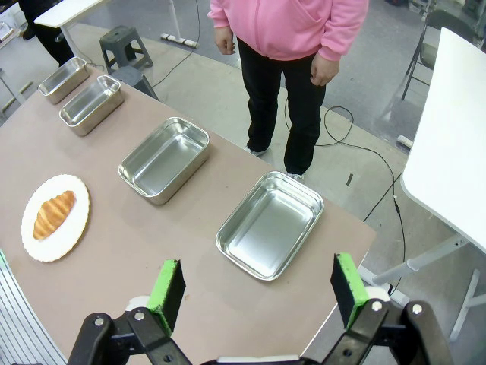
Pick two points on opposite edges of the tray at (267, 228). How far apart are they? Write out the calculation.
True span ≈ 13.1 cm
Edge pixels: (241, 203), (301, 246)
Span in pixels = √((301 − 241)² + (246 − 203)²) = 74 px
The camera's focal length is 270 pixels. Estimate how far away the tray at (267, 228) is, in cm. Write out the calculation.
Depth = focal length × true span ÷ span in pixels = 270 × 13.1 ÷ 74 = 47.8 cm
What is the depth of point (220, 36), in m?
0.909
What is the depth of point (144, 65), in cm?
220.3
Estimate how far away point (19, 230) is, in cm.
53.0
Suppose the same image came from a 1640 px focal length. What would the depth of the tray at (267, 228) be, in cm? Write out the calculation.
Depth = focal length × true span ÷ span in pixels = 1640 × 13.1 ÷ 74 = 290.3 cm
